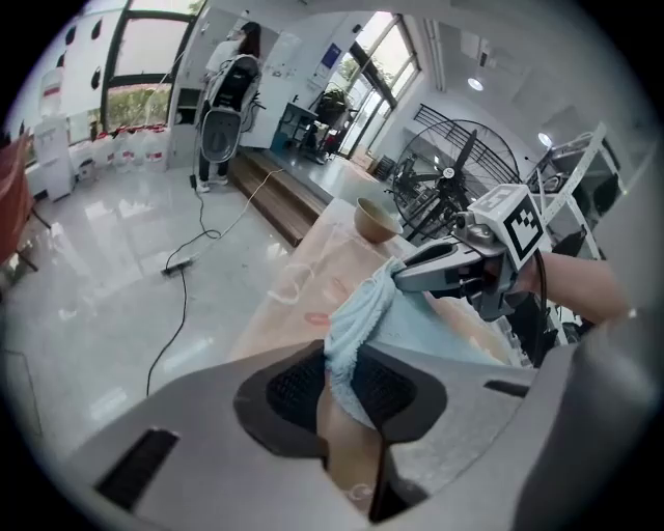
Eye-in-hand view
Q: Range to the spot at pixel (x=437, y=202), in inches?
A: Around 34.7 in.
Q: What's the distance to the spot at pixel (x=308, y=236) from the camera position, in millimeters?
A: Maybe 230 mm.
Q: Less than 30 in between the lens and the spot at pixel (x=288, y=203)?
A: No
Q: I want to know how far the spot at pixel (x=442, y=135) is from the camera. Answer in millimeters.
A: Depth: 3997 mm.
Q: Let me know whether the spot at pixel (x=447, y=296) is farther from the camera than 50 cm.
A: No
